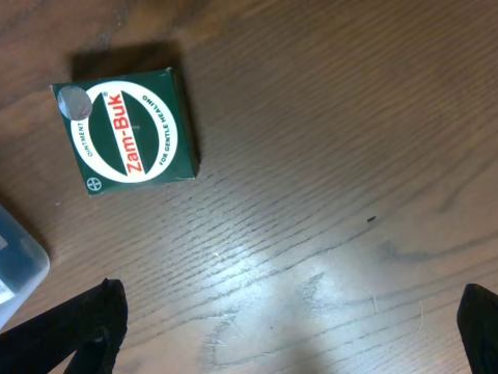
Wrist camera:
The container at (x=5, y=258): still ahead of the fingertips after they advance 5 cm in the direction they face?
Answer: yes
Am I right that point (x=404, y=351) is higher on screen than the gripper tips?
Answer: No.
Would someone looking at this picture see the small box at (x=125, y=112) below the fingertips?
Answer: No.
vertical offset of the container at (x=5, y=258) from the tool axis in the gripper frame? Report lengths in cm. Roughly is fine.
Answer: For the arm to point straight at the container at (x=5, y=258), its up/down shift in the gripper's frame is 5 cm down.
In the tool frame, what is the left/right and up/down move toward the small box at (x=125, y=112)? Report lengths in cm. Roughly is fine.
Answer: Adjust 9 cm to the left and 3 cm up.
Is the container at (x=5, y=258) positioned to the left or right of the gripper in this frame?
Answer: It's left for the container at (x=5, y=258).
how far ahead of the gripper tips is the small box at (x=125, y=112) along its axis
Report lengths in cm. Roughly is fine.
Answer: Roughly 10 cm ahead of the tips.
